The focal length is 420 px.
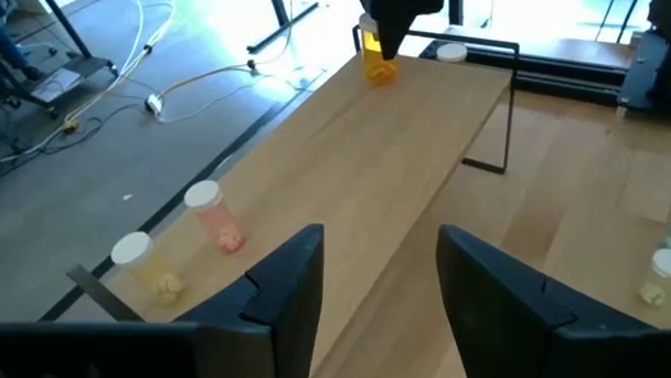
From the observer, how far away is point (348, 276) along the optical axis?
307 millimetres

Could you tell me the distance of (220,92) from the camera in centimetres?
277.8

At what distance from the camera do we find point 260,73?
2.854 m

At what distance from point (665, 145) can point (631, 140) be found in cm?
3.6

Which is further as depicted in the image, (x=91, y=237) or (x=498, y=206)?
(x=91, y=237)

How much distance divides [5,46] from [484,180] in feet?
12.197

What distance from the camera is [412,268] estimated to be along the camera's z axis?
47.6 centimetres

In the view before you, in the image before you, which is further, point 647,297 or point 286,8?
point 286,8

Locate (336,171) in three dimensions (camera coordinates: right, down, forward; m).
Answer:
(0.001, -0.017, 0.392)

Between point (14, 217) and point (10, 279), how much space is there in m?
0.515

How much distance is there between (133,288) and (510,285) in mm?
342

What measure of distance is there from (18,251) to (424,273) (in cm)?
229.8

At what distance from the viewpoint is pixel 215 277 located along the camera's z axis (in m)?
0.336

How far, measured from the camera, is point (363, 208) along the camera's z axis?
35.1 centimetres

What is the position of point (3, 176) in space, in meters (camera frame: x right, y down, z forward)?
(-2.100, -0.081, 2.620)

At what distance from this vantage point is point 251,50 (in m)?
3.077

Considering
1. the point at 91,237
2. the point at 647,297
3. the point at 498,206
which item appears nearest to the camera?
the point at 647,297

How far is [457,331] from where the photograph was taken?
0.293 ft

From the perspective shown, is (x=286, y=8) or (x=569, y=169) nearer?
(x=569, y=169)

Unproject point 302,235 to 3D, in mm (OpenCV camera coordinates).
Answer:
(-8, 11, 102)

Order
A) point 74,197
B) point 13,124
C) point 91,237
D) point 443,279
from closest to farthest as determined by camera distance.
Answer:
point 443,279, point 91,237, point 74,197, point 13,124

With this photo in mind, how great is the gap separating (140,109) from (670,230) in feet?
9.965

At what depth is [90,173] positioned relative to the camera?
242.0 cm
